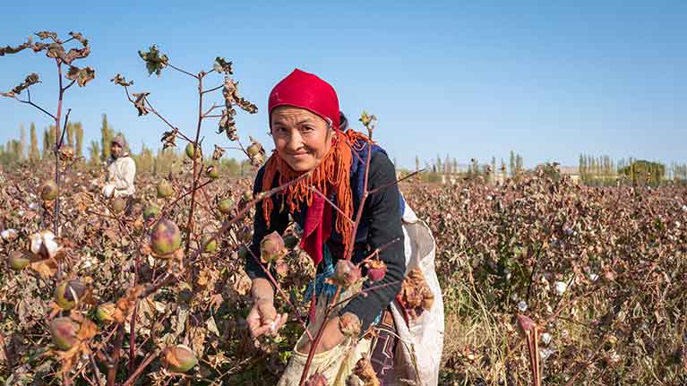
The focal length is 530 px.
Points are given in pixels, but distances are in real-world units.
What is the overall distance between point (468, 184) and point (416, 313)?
3.70m

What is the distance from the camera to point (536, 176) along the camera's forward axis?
3312mm

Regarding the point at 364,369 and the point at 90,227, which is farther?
the point at 90,227

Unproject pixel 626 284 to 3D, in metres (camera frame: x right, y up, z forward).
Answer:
(1.39, -0.45, 2.63)

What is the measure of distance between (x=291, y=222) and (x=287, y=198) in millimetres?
183

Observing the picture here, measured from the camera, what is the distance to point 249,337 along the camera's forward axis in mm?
1664

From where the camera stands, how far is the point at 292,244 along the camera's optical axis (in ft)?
5.02

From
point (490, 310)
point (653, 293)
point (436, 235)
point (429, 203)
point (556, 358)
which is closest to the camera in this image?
point (556, 358)

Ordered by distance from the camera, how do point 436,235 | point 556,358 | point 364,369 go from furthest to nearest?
1. point 436,235
2. point 556,358
3. point 364,369

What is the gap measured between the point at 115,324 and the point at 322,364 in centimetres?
47

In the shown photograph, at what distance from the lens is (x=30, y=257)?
755 millimetres

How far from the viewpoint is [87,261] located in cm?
164

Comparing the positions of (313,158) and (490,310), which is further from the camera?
(490,310)

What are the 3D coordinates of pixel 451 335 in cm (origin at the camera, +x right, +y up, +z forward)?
(57, -75, 279)

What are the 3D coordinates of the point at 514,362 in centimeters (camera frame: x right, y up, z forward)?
(55, -54, 170)

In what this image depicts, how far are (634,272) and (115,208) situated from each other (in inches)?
95.3

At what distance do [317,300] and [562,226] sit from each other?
5.48 ft

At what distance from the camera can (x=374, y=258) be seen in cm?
143

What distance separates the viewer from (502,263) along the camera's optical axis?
3.31 metres

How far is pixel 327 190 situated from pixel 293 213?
23 centimetres

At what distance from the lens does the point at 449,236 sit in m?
3.45

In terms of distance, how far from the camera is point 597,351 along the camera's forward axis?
1.65 metres

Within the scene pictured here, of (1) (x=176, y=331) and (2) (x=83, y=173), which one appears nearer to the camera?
(1) (x=176, y=331)
